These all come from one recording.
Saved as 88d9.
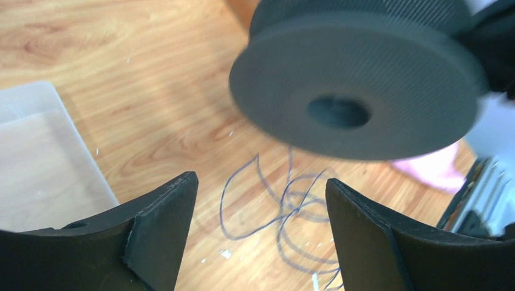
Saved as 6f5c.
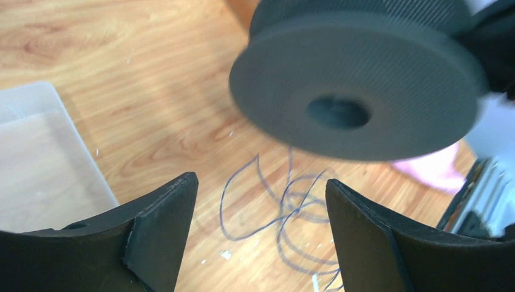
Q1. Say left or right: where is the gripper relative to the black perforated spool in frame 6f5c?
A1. left

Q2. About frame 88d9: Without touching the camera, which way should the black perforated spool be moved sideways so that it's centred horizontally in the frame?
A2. left

